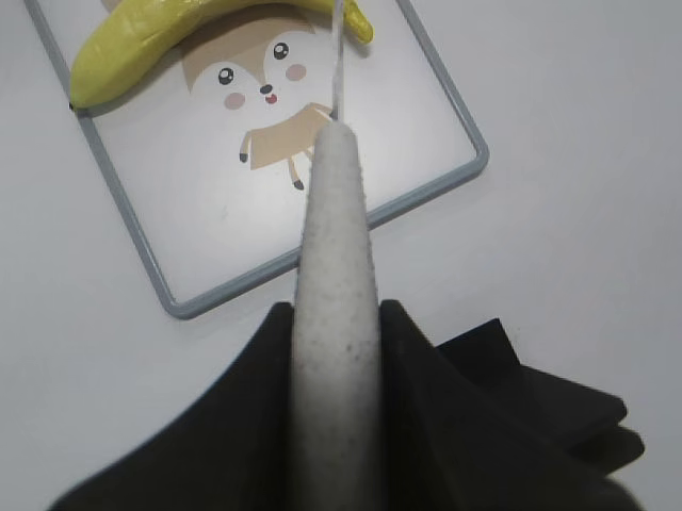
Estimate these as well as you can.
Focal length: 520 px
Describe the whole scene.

A yellow banana lies on a white tray with a gray rim and a cartoon animal printed on it. The tray rests on a plain, pale surface. A long, light gray tool with a thin tip and some black parts extend in from the bottom of the view.

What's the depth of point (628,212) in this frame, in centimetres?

33 cm.

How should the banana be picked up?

Grip it gently around the middle and lift it straight up so it doesn't get squashed.

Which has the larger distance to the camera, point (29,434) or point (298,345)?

Point (29,434).

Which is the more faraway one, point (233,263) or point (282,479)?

Point (233,263).

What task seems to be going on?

Possibly picking or placing a banana

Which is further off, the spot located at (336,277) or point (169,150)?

Point (169,150).

